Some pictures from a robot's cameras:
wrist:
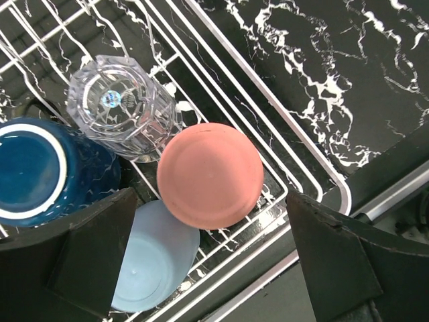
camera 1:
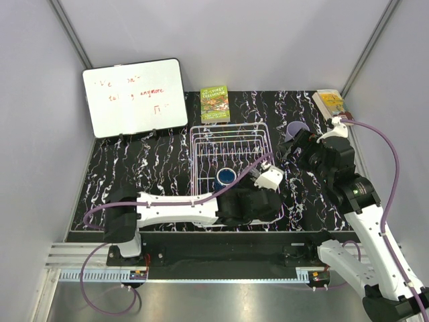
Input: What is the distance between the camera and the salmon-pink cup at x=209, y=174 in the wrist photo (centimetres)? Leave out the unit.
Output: 14.5
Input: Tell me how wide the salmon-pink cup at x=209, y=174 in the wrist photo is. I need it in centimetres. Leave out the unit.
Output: 6.0
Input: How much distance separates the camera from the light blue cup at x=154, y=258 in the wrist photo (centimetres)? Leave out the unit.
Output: 16.6
